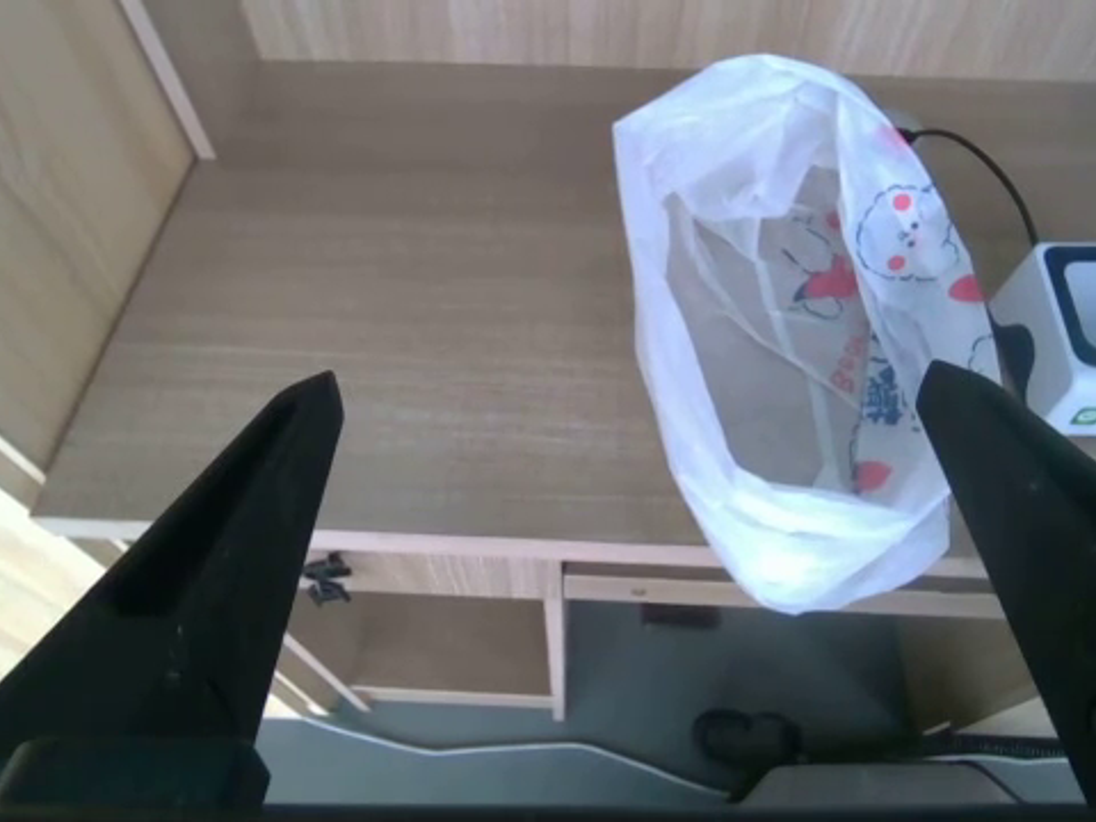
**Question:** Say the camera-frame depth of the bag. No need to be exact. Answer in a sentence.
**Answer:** The range from the camera to the bag is 54 centimeters.

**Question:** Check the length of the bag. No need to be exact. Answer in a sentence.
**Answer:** The true length of the bag, not its pixel size, is 34 centimeters.

